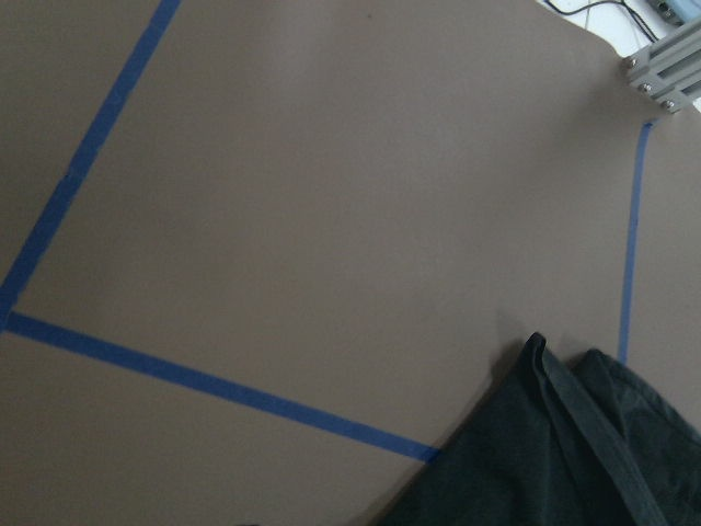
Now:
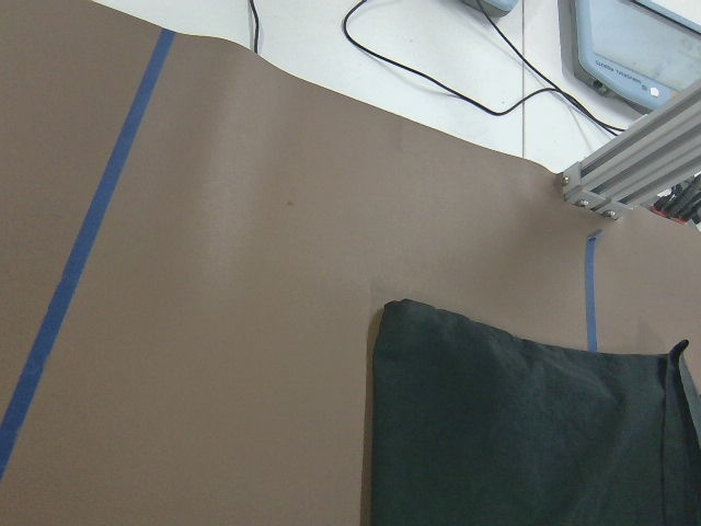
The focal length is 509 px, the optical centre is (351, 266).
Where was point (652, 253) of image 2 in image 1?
[700, 155]
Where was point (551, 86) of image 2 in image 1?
[618, 0]
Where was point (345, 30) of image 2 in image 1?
out of view
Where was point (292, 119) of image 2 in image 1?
out of view
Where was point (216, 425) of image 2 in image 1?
[281, 197]
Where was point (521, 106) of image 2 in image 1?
[587, 11]
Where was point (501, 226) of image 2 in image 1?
[564, 91]
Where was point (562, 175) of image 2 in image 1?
[629, 59]
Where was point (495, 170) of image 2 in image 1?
[566, 39]
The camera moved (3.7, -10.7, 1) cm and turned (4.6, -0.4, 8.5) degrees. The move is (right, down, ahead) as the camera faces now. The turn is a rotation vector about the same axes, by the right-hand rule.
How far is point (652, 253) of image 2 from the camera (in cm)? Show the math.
Same point in image 1: (700, 155)
Lens distortion: small
With the camera's turn undone = (700, 155) rotated by (-4.6, 0.4, -8.5) degrees = (682, 147)
Parallax in y = 147 − 253 = -106 px
Pixels from centre = 147 − 266 = -119 px
Depth = (focal length × move down − pixels from centre × move ahead) / parallax = (509 × (-10.7) − (-119) × 1) / (-106) = (-5446.3 − (-119)) / (-106) = -5327.3 / (-106) = 50.3 cm
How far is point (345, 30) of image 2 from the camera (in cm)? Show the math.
Same point in image 1: out of view, so can't triangulate
Depth ≈ 60.8 cm
